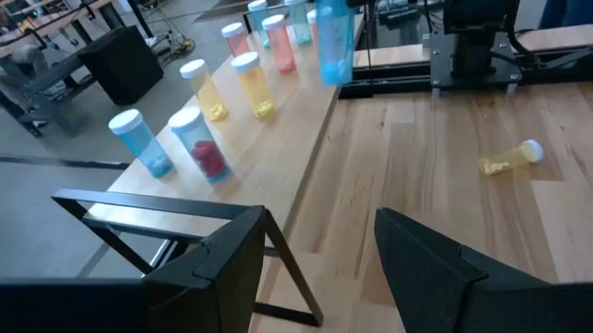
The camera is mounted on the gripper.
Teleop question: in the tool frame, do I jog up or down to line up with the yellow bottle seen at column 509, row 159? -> You'd move down.
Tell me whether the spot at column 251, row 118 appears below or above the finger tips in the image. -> The spot at column 251, row 118 appears above the finger tips in the image.
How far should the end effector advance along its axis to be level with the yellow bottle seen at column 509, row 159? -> 24 centimetres ahead.
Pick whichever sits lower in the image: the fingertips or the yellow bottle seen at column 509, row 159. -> The fingertips are lower in the image.
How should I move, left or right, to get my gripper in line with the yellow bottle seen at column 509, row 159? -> The yellow bottle seen at column 509, row 159? right.
